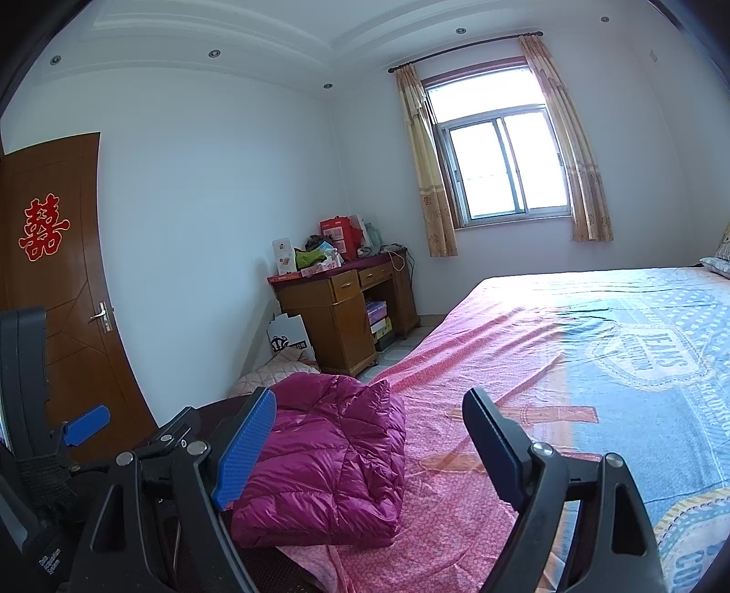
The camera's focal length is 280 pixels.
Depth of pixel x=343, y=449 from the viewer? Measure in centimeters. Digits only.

31.9

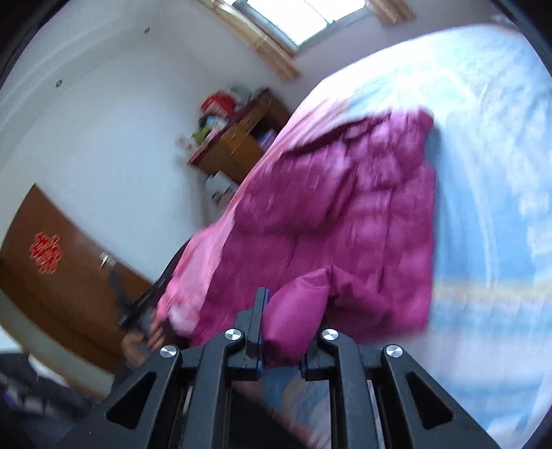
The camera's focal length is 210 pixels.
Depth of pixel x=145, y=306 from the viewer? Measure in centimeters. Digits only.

33.7

